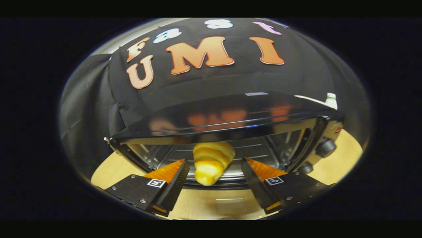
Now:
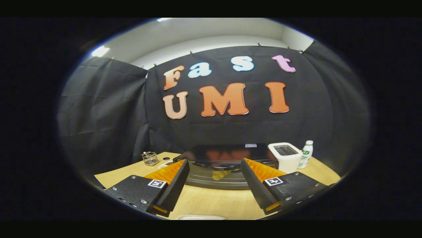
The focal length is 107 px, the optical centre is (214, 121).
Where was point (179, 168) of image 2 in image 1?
on the gripper
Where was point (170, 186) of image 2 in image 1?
on the gripper
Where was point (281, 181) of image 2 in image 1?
on the gripper
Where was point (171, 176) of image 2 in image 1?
on the gripper
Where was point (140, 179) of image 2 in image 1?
on the gripper
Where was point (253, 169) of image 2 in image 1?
on the gripper
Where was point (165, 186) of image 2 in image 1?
on the gripper
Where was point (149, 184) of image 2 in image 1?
on the gripper
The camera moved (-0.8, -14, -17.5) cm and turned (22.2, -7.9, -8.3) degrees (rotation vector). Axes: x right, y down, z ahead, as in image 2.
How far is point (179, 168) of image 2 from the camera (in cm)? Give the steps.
Same point in image 1: it moves with the camera, so can't triangulate
Depth by eye ≈ 11.7 cm
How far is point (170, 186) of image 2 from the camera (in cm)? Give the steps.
Same point in image 1: it moves with the camera, so can't triangulate
Depth by eye ≈ 7.2 cm
